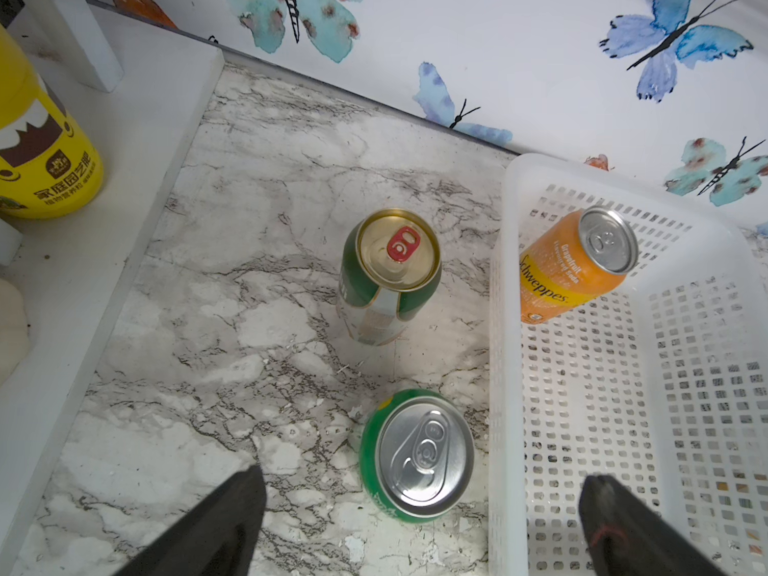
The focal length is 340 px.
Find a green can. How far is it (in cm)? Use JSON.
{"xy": [418, 443], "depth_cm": 17.6}
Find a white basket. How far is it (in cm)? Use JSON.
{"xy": [649, 385], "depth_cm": 36.7}
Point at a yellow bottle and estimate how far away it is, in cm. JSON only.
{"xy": [34, 163], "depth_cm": 21.1}
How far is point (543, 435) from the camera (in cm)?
31.4
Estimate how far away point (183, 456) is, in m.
0.239
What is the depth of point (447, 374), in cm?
31.2
